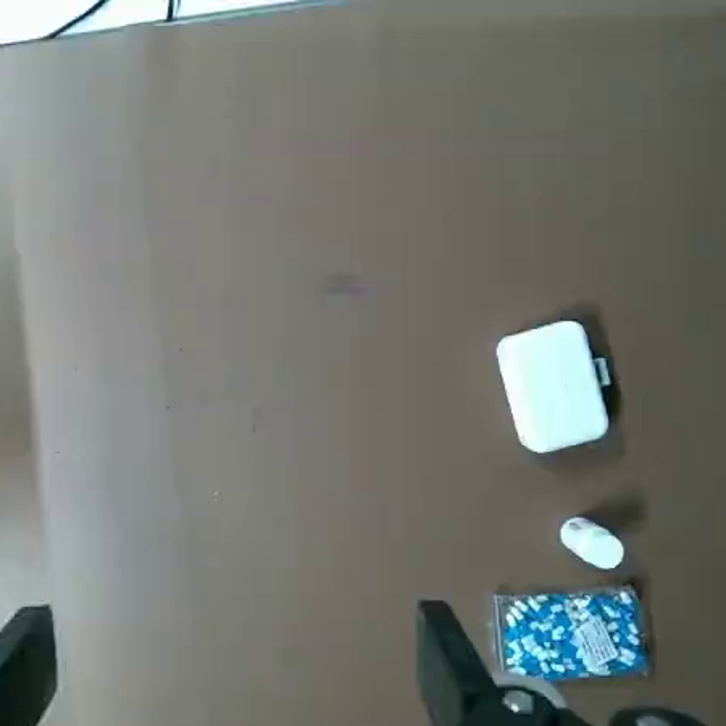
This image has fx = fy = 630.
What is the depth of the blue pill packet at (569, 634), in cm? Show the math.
Real span: about 13.5 cm
Edge pixels: (498, 639), (644, 629)
Apparent span = sqrt((644 - 498)^2 + (639 - 629)^2) = 146 px
Depth = focal length * real span / apparent span = 630 * 13.5 / 146 = 58.3 cm
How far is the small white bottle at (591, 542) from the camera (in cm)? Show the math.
Real span: about 6.0 cm
Edge pixels: (562, 526), (622, 560)
Apparent span = sqrt((622 - 562)^2 + (560 - 526)^2) = 69 px
Depth = focal length * real span / apparent span = 630 * 6.0 / 69 = 54.8 cm
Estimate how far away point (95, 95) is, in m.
0.59
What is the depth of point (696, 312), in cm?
57.1
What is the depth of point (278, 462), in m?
0.59
